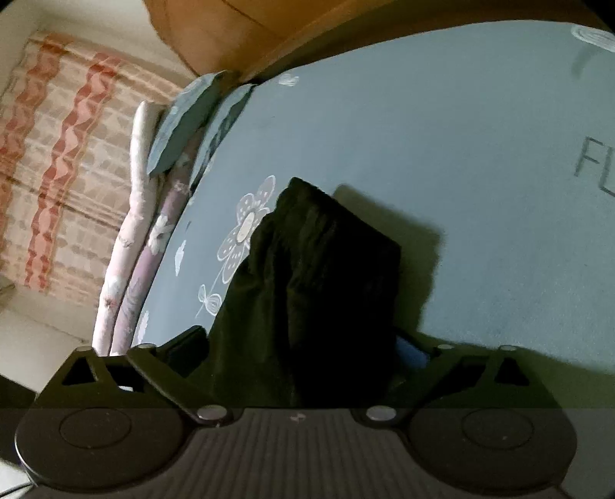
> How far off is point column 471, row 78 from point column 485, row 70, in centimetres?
1.4 centimetres
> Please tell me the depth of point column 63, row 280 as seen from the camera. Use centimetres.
219.2 centimetres
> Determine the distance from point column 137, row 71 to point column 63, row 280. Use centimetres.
211.8 centimetres
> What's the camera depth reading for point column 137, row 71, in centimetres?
162.2 centimetres
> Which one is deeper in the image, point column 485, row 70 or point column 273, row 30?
point column 273, row 30
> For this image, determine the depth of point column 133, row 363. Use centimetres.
7.2 centimetres
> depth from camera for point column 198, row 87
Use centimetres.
78.3 centimetres
